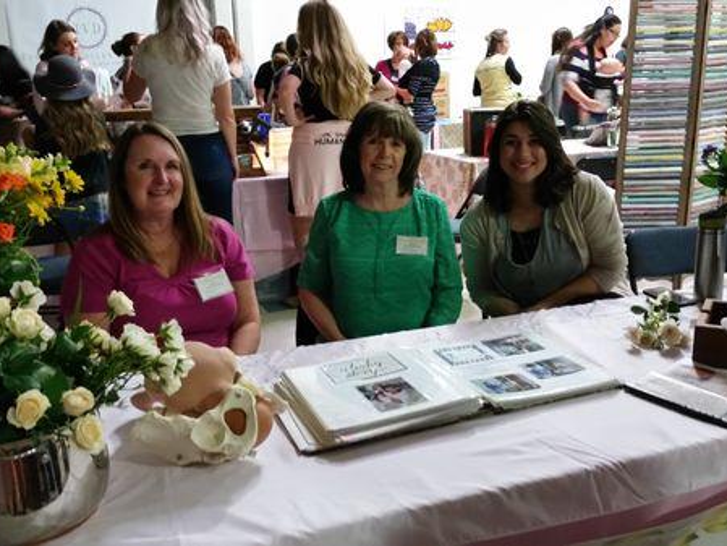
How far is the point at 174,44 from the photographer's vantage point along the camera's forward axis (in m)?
3.27

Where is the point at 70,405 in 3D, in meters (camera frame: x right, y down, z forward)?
(-0.33, 0.15, 0.86)

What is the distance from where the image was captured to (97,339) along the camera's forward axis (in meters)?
0.93

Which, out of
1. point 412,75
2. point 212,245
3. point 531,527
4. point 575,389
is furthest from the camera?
point 412,75

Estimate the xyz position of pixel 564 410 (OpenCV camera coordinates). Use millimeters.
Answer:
(346, 237, 1305)

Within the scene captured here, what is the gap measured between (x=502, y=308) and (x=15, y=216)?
1308mm

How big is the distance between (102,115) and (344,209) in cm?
163

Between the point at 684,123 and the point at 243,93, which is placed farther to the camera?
the point at 243,93

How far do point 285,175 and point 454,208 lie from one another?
1142 millimetres

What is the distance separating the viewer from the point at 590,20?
31.1ft

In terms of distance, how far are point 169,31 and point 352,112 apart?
863mm

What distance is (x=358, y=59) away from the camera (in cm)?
338

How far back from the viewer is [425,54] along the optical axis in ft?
19.0

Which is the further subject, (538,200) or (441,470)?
(538,200)

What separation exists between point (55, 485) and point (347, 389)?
1.74 feet

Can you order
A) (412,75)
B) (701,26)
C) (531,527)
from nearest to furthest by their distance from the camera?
(531,527)
(701,26)
(412,75)

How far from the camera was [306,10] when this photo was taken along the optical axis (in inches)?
129

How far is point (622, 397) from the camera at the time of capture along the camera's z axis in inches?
53.4

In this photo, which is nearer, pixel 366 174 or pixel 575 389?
pixel 575 389

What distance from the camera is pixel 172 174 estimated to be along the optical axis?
1.85 m

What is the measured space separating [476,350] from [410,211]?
28.8 inches

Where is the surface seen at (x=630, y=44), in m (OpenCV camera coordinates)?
(1.17, -1.00, 3.31)

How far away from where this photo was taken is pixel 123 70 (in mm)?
5145
